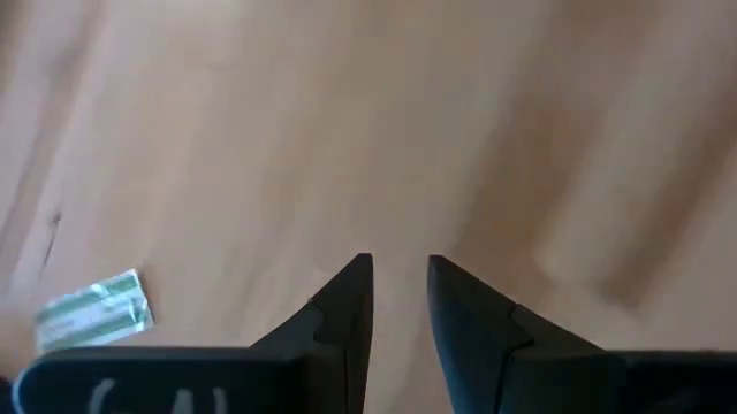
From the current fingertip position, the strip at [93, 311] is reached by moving 172 millimeters to the left, 73 millimeters down and 85 millimeters forward.
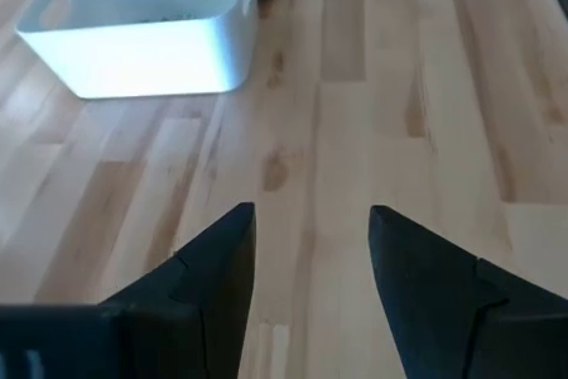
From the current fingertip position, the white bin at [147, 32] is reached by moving 118 millimeters to the left, 37 millimeters up and 239 millimeters forward.
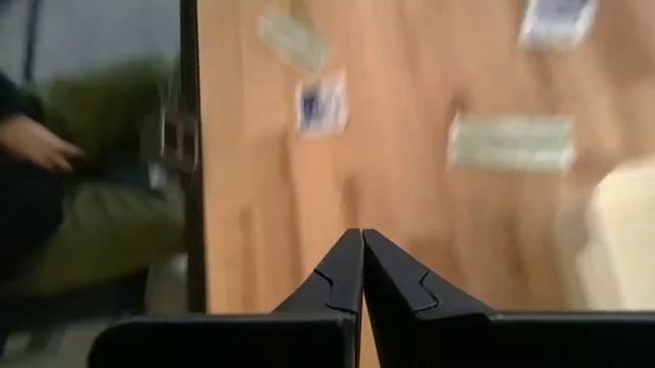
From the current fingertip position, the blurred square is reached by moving 19 millimeters to the left, 18 millimeters up and 226 millimeters forward.
